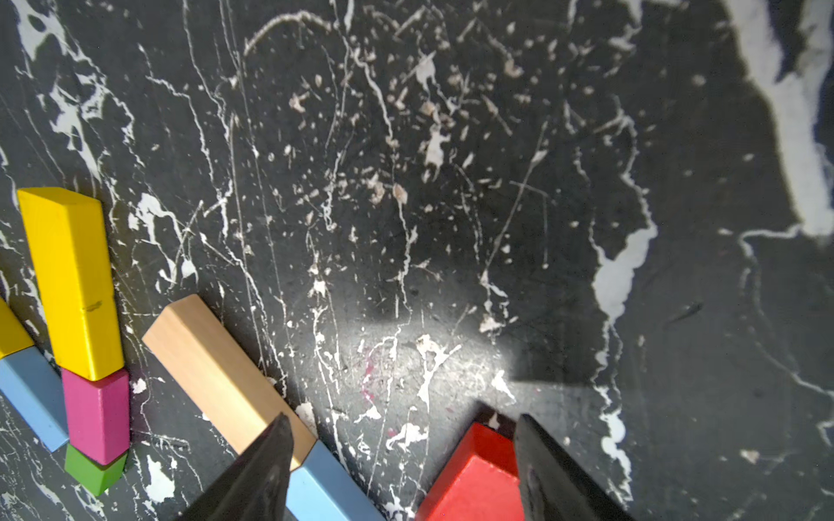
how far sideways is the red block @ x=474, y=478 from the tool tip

1.0 inches right

